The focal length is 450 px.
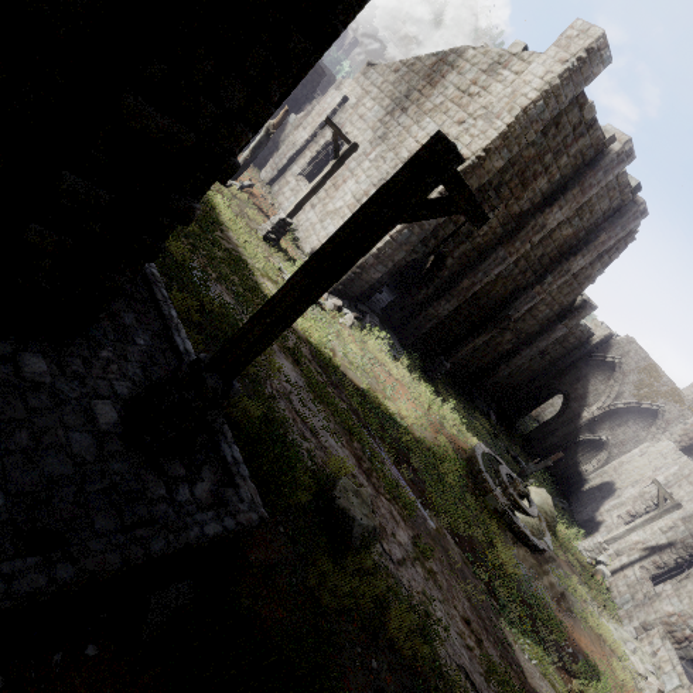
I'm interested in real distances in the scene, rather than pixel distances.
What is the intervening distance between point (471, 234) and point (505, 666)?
589 inches

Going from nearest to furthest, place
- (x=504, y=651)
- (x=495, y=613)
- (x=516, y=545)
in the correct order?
(x=504, y=651) → (x=495, y=613) → (x=516, y=545)

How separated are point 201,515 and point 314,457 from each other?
3.97 meters

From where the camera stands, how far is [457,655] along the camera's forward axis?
8513 mm

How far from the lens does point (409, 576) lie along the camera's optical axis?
9.06 metres

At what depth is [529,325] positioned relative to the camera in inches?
1035

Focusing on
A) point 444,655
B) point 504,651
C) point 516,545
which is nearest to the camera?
point 444,655

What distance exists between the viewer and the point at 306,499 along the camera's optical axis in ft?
27.1

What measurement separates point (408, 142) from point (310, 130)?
21.7 feet

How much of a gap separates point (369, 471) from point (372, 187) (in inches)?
503

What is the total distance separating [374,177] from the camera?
19.3m

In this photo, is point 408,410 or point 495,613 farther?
point 408,410

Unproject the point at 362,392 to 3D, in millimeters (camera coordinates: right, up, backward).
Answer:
(477, -1388, -13816)

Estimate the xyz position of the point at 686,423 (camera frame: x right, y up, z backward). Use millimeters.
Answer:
(21595, -4877, -29496)

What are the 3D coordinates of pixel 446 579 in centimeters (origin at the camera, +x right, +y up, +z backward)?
(218, -510, -1007)

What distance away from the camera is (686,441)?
29.6 meters

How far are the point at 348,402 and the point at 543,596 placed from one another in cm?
824

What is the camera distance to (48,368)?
5.19m

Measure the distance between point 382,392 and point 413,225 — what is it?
6.52m

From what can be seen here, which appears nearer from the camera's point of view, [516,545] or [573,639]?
[573,639]

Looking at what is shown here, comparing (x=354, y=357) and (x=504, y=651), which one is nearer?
(x=504, y=651)

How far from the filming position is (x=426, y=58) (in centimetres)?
1951

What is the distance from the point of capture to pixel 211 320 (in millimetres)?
10189
